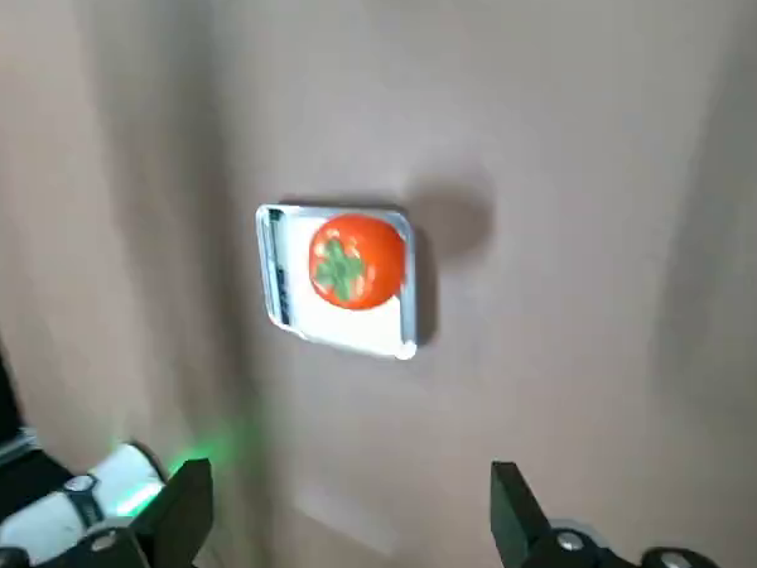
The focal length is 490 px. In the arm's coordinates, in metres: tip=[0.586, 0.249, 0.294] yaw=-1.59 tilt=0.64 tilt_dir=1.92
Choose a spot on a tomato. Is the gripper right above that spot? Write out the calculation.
Tomato: at (356, 261)
Spot straight below the gripper: (586, 261)
Error right in the image ≈ -0.151 m
Error up in the image ≈ 0.000 m
Image right, in the arm's axes = (cos(yaw), sin(yaw)) = (cos(-1.59), sin(-1.59)) = (-0.019, -1.000)
Image up, in the arm's axes = (-sin(yaw), cos(yaw)) = (1.000, -0.019)
Move = error right × image right + error up × image up = -0.151 × (-0.019, -1.000) + 0.000 × (1.000, -0.019) = (0.003, 0.151) m
Goal = tip + move = (0.586, 0.249) + (0.003, 0.151) = (0.589, 0.400) m
Length of the move = √(0.003² + 0.151²) = 0.151 m
Lined up (within 0.02 m)? 0.151 ≥ 0.02, so no
